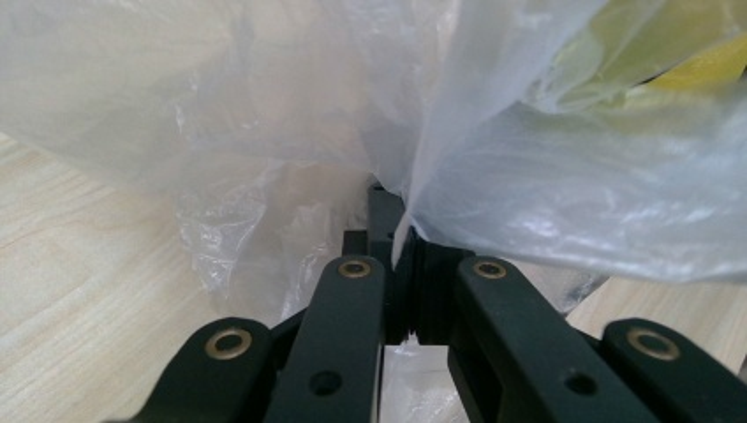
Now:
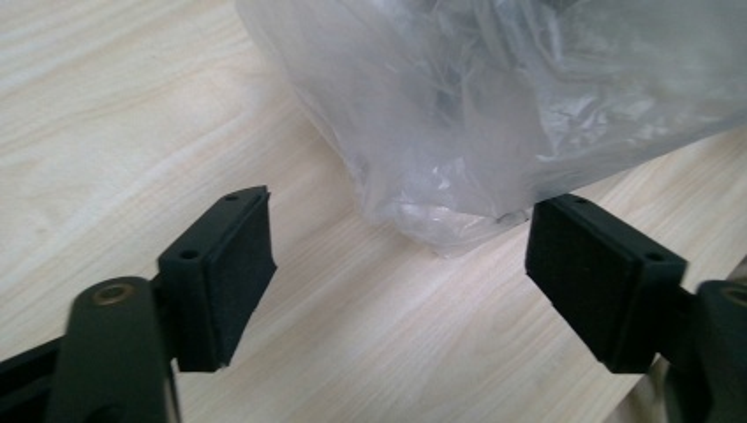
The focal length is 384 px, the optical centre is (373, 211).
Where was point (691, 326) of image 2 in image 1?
on the gripper
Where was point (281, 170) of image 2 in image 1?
[139, 346]
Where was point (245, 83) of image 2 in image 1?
[99, 239]
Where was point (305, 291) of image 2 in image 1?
out of view
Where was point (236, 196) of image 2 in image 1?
on the gripper
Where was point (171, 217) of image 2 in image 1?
out of view
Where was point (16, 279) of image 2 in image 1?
out of view
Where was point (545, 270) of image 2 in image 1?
on the gripper
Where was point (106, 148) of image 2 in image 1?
out of view
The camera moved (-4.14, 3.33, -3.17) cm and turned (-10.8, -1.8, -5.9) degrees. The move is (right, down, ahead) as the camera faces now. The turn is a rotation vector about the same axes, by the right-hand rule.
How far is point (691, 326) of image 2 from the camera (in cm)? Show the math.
Same point in image 1: it moves with the camera, so can't triangulate
Depth by eye ≈ 6.5 cm
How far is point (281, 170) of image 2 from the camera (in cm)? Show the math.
Same point in image 1: (139, 346)
Lens distortion: small
Without the rotation = (139, 346) rotated by (10.8, 1.8, 5.9) degrees = (156, 245)
Disparity in x = 156 - 281 = -125 px
Pixels from centre = 156 - 373 = -217 px
Depth = (focal length * move right - pixels from centre * move ahead) / disparity = (384 * (-4.14) - (-217) * (-3.17)) / (-125) = (-1589.76 - 687.89) / (-125) = -2277.65 / (-125) = 18.2 cm
